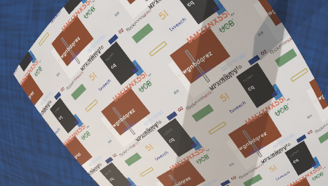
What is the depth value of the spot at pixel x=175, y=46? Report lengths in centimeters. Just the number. 16.8
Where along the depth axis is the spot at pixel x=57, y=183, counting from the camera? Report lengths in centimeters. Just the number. 22.9
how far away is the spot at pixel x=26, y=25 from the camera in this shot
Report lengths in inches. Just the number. 7.5
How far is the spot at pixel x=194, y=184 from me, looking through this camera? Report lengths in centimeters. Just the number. 19.2
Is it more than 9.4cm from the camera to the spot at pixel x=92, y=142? Yes.
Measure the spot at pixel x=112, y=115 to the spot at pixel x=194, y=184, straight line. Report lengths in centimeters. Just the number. 9.1
